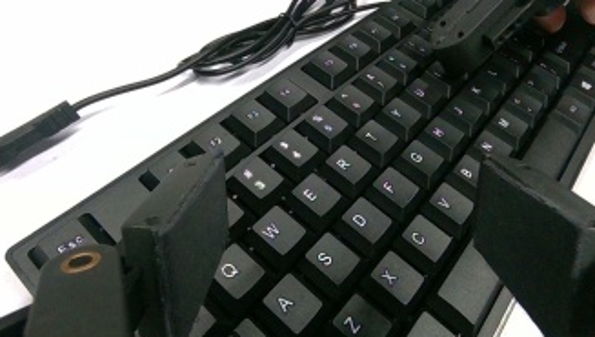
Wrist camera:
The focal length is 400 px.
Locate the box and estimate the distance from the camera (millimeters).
not in frame
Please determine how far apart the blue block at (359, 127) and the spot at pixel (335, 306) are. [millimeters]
can't see any blue block
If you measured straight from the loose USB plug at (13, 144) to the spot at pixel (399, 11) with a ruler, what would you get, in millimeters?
195
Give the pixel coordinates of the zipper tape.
no zipper tape visible
